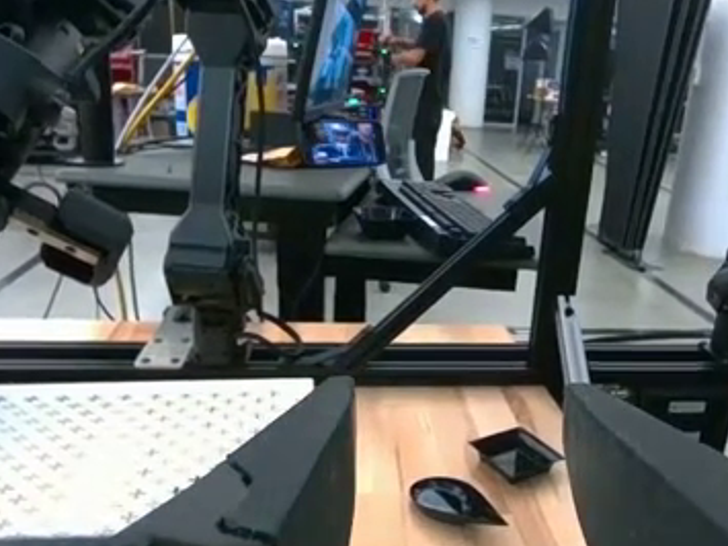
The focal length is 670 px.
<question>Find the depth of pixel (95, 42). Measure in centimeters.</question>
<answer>42.9cm</answer>
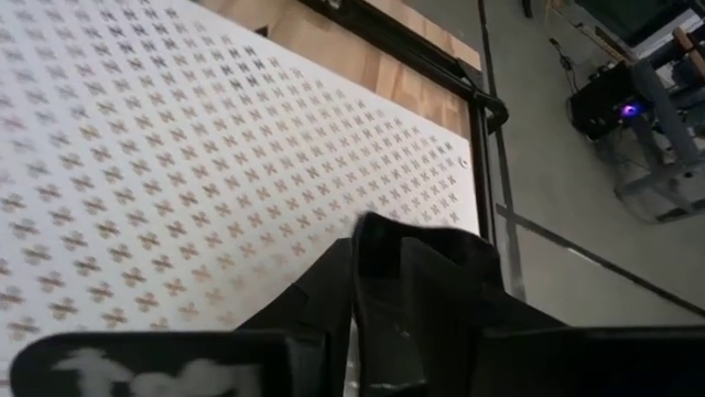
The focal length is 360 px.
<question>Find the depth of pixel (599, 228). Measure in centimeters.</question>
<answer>233.9cm</answer>
